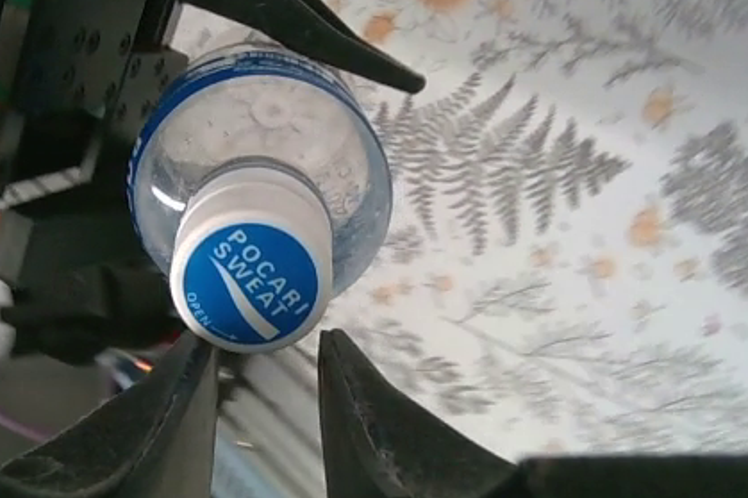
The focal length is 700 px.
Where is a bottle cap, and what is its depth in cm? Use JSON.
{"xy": [250, 270], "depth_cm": 12.5}
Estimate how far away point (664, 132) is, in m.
0.334
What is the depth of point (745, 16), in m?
0.316
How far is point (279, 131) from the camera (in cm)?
15.6
